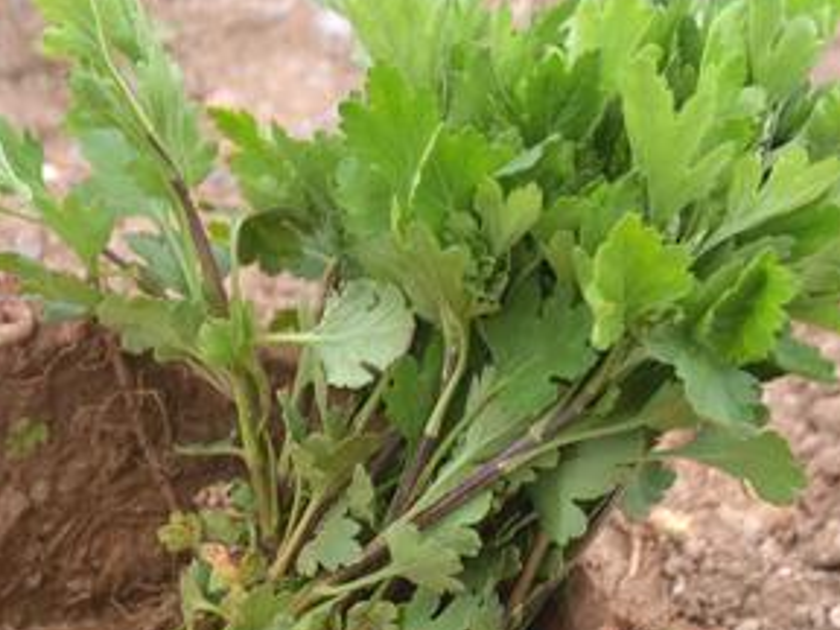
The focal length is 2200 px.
Operator: The serrated leaf located at (748, 462) is how far from the green leaf located at (678, 132)?
A: 6.3 in
B: 3.5 in
Robot: B
